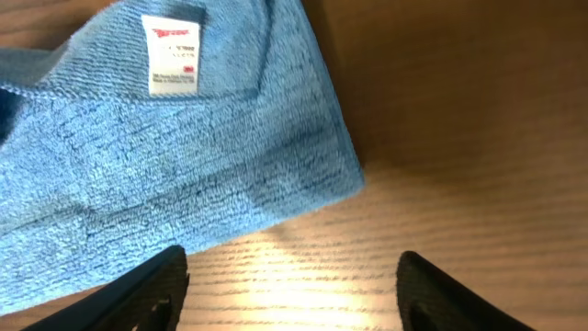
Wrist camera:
Operator: For a grab at the centre of this view, which way should the robot correct to get the small white tag at column 172, row 33, left or right?
[1] right
[2] left
Robot: 2
Operator: For the small white tag at column 172, row 33 to come late in a sideways sweep across the picture, which side should the sweep start on, right or left?
[1] left
[2] right
Robot: 2
Operator: To move the blue cloth at column 140, row 173 away from the middle of the image, do I slide it left or right?
[1] right
[2] left
Robot: 2
